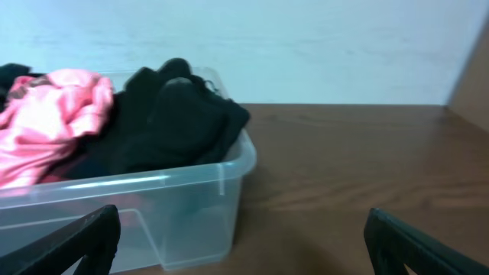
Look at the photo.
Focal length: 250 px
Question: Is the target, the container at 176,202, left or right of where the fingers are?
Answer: Left, I think.

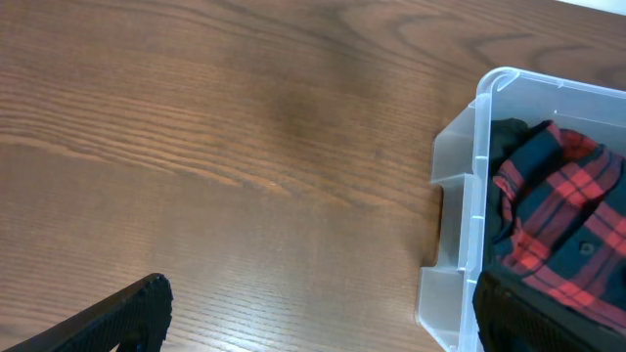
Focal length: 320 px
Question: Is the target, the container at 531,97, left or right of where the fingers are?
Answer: Right, I think.

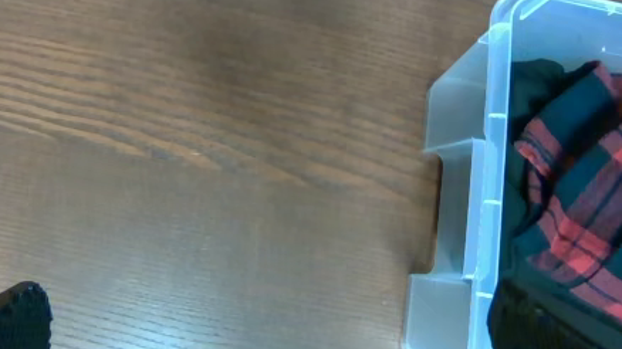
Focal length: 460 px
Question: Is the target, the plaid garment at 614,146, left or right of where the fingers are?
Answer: Right, I think.

